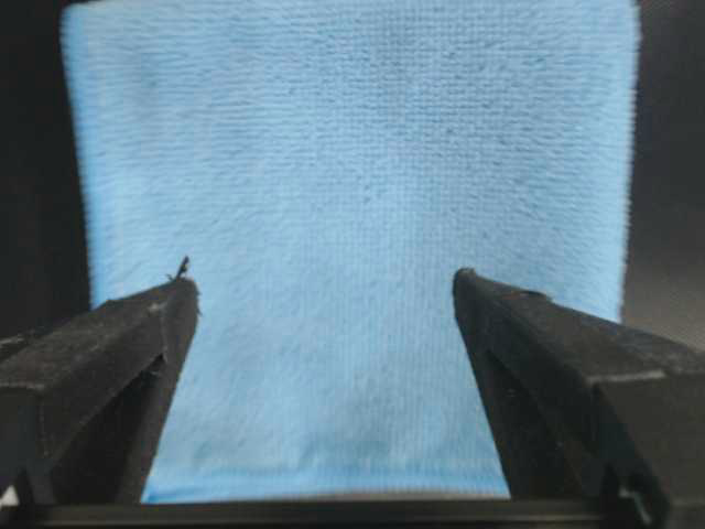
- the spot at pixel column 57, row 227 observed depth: 19.6cm
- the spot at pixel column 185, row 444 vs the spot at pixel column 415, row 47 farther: the spot at pixel column 185, row 444
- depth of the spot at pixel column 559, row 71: 17.7cm
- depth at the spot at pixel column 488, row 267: 18.8cm
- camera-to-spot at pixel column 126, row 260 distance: 19.3cm
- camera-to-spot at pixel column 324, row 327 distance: 19.3cm
